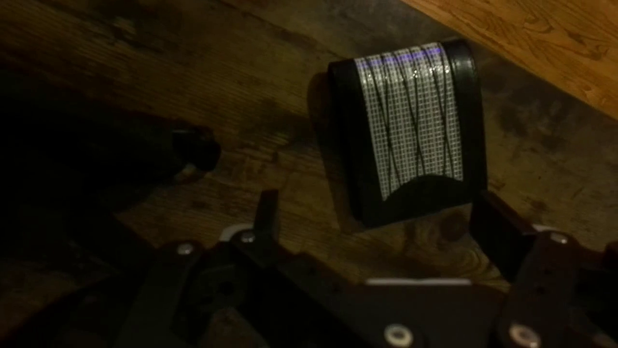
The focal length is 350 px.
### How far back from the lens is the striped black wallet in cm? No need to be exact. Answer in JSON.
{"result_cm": 22}

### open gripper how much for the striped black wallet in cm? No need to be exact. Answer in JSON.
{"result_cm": 10}

